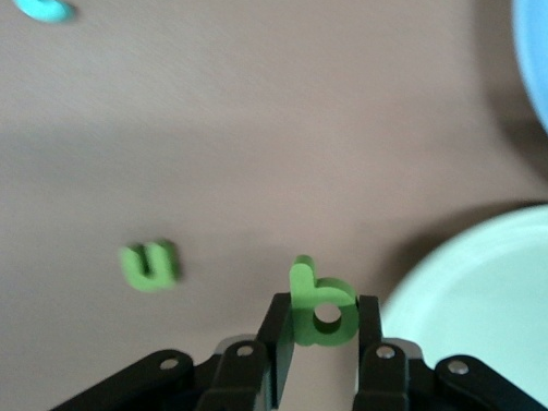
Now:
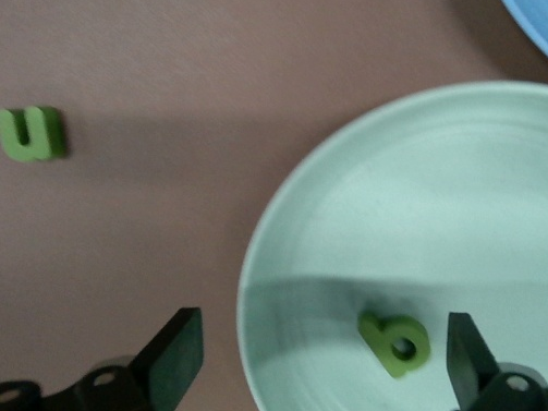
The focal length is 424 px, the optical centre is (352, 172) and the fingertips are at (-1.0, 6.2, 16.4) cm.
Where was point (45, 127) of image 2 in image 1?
[164, 259]
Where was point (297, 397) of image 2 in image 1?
out of view
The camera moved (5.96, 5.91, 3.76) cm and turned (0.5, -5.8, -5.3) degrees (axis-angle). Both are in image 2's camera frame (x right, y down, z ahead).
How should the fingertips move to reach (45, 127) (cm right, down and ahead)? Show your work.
Same point in image 1: (164, 259)
Lens distortion: small
Corrected for the turn = (164, 259) rotated by (-0.5, 5.8, 5.3) degrees = (206, 244)
Disparity in x = 206 - 45 = 161 px
Pixels from centre = 206 - 352 = -146 px
Depth = (focal length * move right - pixels from centre * move ahead) / disparity = (424 * 5.96 - (-146) * 3.76) / 161 = (2527.04 - (-548.96)) / 161 = 3076 / 161 = 19.1 cm
Right of the camera ≈ -14.0 cm
Down from the camera ≈ -2.1 cm
From the fingertips = (right, down, depth) - fingertips = (-14.0, -2.1, 19.1) - (-1.0, 6.2, 16.4) = (-13.0, -8.3, 2.7) cm
Between the fingers? no
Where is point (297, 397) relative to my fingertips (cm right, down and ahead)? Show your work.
Same point in image 1: out of view, so can't triangulate
Depth by eye ≈ 19.0 cm
Right of the camera = (x - centre x) * depth / focal length = (297 - 352) * 19.0 / 424 = -2.5 cm
Down from the camera = (y - centre y) * depth / focal length = (397 - 172) * 19.0 / 424 = 10.1 cm
From the fingertips = (right, down, depth) - fingertips = (-2.5, 10.1, 19.0) - (-1.0, 6.2, 16.4) = (-1.5, 3.9, 2.6) cm
Between the fingers? no
